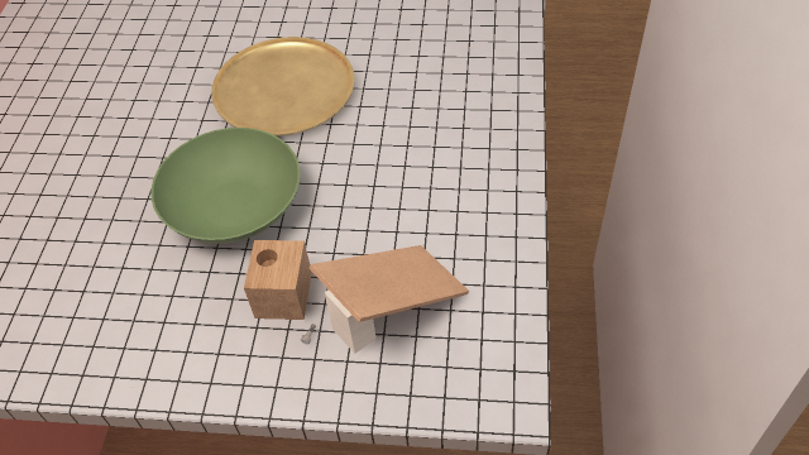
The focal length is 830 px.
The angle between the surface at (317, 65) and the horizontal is 0 degrees.
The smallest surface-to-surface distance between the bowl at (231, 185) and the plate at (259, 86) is 3.6 centimeters.
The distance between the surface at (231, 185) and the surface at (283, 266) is 21.4 centimeters.
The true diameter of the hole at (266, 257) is 2.5 centimeters.
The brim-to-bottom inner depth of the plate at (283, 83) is 1.2 centimeters.
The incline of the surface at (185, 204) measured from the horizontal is 33 degrees.
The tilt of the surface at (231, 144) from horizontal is 54 degrees.
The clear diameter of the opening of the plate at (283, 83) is 20.2 centimeters.
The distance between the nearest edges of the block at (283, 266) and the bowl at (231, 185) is 2.5 centimeters.
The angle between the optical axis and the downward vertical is 38 degrees.
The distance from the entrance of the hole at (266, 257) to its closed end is 2.1 centimeters.
